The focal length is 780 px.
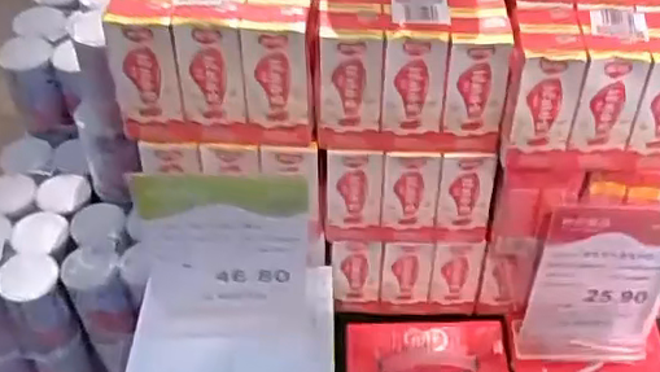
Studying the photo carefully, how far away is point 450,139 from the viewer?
0.723 meters

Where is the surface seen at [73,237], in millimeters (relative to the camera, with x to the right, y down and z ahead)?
(-305, 61, 997)

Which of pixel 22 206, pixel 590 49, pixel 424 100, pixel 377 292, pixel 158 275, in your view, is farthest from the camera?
pixel 22 206

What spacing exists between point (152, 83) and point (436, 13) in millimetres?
251

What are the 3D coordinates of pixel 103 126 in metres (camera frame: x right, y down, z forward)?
(-0.256, -0.069, 0.937)

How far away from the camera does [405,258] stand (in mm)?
861

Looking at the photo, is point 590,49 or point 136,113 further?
point 136,113

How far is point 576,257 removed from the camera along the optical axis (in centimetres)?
78.6

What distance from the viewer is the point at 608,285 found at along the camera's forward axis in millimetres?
815

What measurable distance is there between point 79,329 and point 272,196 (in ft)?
1.535

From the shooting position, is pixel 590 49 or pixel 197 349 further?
pixel 197 349

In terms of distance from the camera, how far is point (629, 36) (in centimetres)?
65.5

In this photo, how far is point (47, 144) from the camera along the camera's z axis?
109.7 cm

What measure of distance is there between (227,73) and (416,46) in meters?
0.164

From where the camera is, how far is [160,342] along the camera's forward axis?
778 millimetres

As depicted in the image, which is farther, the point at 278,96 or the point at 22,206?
the point at 22,206

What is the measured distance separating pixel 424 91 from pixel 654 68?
0.199m

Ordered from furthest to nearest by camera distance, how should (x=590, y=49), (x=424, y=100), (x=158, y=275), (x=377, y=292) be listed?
1. (x=377, y=292)
2. (x=158, y=275)
3. (x=424, y=100)
4. (x=590, y=49)

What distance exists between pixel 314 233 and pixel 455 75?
0.884 feet

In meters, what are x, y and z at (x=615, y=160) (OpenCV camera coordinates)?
(0.271, -0.024, 0.718)

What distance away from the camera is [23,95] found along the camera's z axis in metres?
1.072

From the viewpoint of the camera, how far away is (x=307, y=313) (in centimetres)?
82.2

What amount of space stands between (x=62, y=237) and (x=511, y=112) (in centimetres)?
58.3
